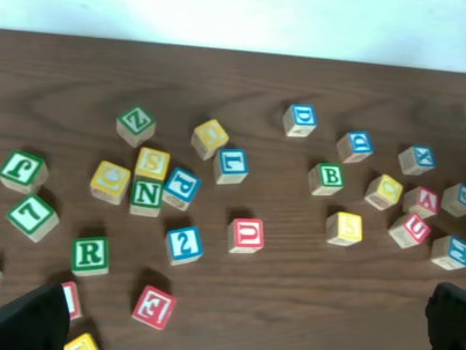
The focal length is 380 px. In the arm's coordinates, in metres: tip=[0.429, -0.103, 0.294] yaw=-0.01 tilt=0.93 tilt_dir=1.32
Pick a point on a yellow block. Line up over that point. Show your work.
Yellow block: at (153, 159)
Going straight down, the gripper lands at: (145, 335)
Error right in the image ≈ -0.013 m (as if seen from straight overhead; perspective puts the point's pixel right of the landing spot)
Error up in the image ≈ 0.166 m
Image right, in the arm's axes = (cos(yaw), sin(yaw)) = (cos(-0.01), sin(-0.01)) = (1.000, -0.010)
Image up, in the arm's axes = (-sin(yaw), cos(yaw)) = (0.010, 1.000)
Move = error right × image right + error up × image up = -0.013 × (1.000, -0.010) + 0.166 × (0.010, 1.000) = (-0.011, 0.166) m
Goal = tip + move = (0.429, -0.103) + (-0.011, 0.166) = (0.418, 0.063) m
Distance to move = √((-0.011)² + 0.166²) = 0.166 m
Lined up before moving (within 0.02 m)? 0.166 ≥ 0.02, so no
